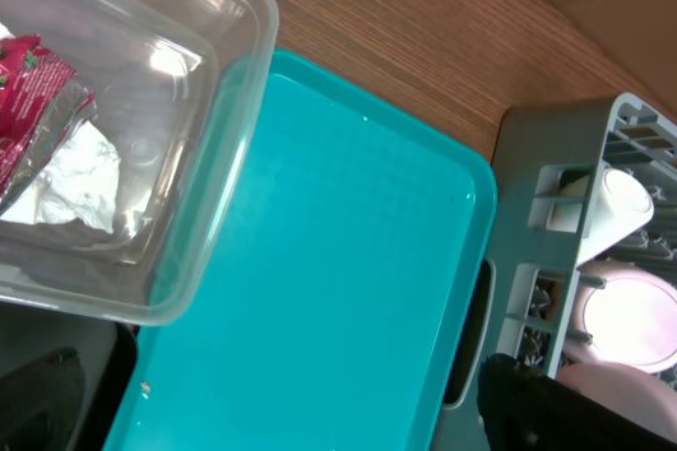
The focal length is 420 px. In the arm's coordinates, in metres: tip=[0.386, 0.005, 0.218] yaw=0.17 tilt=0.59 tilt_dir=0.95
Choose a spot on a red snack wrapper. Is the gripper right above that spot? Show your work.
Red snack wrapper: at (24, 106)
Spot straight below the gripper: (174, 275)
Gap right in the image ≈ -0.068 m
Gap up in the image ≈ 0.087 m
Image right, in the arm's axes = (cos(yaw), sin(yaw)) = (cos(0.17), sin(0.17)) = (0.986, 0.169)
Image up, in the arm's axes = (-sin(yaw), cos(yaw)) = (-0.169, 0.986)
Move = gap right × image right + gap up × image up = -0.068 × (0.986, 0.169) + 0.087 × (-0.169, 0.986) = (-0.082, 0.074) m
Goal = tip + move = (0.386, 0.005) + (-0.082, 0.074) = (0.304, 0.079) m
Distance to move = √((-0.082)² + 0.074²) = 0.110 m
Lined up (within 0.02 m)? 0.110 ≥ 0.02, so no
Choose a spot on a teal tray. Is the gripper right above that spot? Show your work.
Teal tray: at (300, 363)
Spot straight below the gripper: (174, 275)
Gap right in the image ≈ 0.123 m
Gap up in the image ≈ -0.102 m
Image right, in the arm's axes = (cos(yaw), sin(yaw)) = (cos(0.17), sin(0.17)) = (0.986, 0.169)
Image up, in the arm's axes = (-sin(yaw), cos(yaw)) = (-0.169, 0.986)
Move = gap right × image right + gap up × image up = 0.123 × (0.986, 0.169) + (-0.102) × (-0.169, 0.986) = (0.139, -0.080) m
Goal = tip + move = (0.386, 0.005) + (0.139, -0.080) = (0.525, -0.075) m
Distance to move = √(0.139² + (-0.080)²) = 0.160 m
Lined up (within 0.02 m)? 0.160 ≥ 0.02, so no
